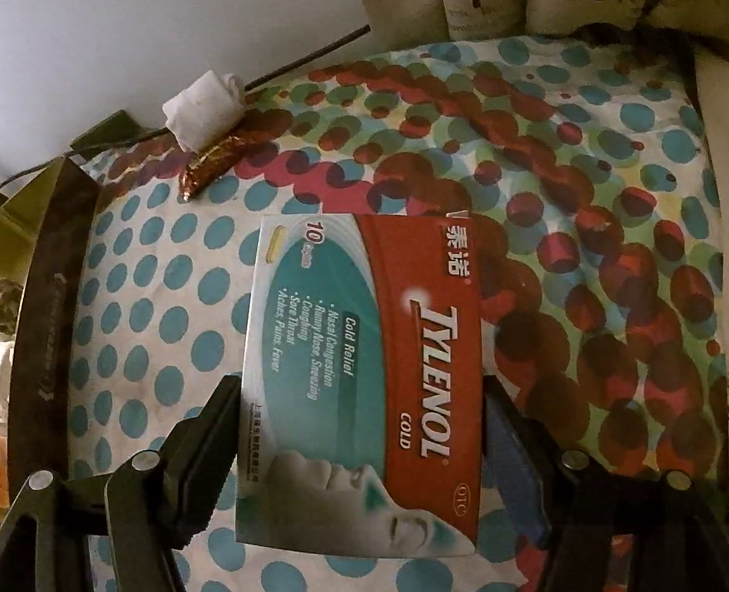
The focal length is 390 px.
Pixel (102, 561) sits 0.166 m from the camera.
Pixel (573, 68) sits 0.213 m from the camera.
Pixel (165, 352) sits 0.211 m from the camera.
Pixel (494, 421) sits 0.095 m from the camera.
Pixel (423, 567) sits 0.135 m from the camera.
